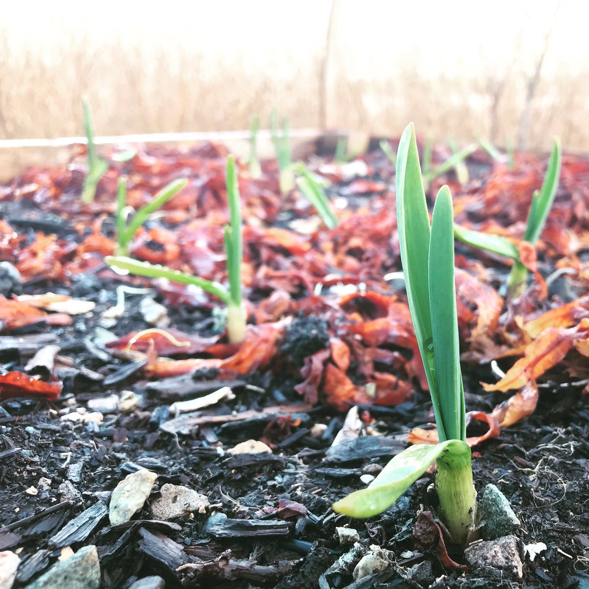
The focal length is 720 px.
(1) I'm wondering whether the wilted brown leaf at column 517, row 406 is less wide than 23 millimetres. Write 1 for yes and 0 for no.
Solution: 1
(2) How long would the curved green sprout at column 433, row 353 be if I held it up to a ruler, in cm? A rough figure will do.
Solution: 13 centimetres
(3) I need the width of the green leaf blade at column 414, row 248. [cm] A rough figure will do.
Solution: 1 centimetre
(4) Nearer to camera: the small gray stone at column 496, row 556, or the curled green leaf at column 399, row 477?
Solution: The curled green leaf
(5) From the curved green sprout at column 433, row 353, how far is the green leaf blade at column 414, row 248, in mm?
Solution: 34 millimetres
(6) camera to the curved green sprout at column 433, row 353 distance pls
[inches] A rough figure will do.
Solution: 9 inches
